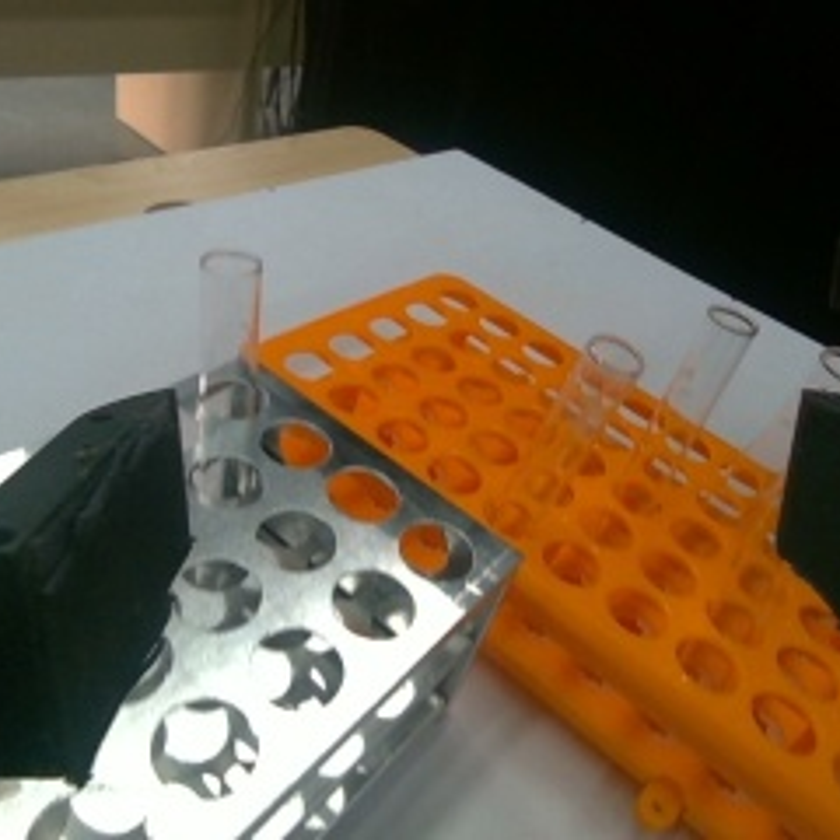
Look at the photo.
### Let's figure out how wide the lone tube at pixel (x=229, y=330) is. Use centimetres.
Roughly 1.4cm.

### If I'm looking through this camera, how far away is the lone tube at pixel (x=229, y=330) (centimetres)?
Roughly 19.1cm from the viewpoint.

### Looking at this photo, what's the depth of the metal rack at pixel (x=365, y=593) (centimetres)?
The camera is 17.0cm from the metal rack at pixel (x=365, y=593).

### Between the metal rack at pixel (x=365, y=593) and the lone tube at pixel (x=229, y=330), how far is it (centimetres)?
Close to 7.4cm.

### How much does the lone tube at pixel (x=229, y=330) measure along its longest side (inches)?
Roughly 1.8in at its longest.

